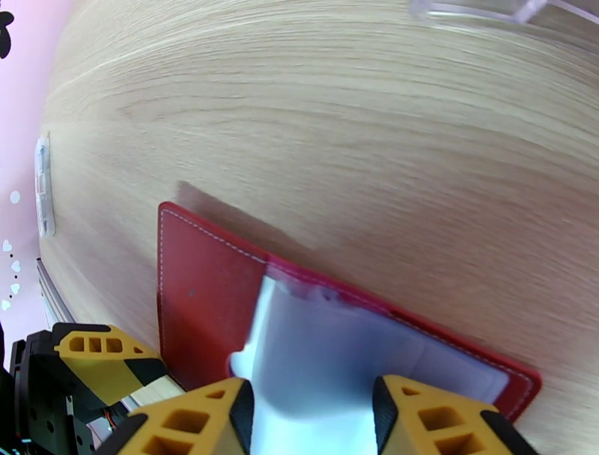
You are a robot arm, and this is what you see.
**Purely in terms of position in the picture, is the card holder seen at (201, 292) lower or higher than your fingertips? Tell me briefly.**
In the picture, the card holder seen at (201, 292) appears higher than the fingertips.

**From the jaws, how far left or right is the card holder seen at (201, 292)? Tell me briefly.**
Around 1.8 inches to the left.

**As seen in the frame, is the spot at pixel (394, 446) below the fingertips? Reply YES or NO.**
YES.

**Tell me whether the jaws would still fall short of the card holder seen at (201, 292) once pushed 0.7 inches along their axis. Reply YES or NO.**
YES

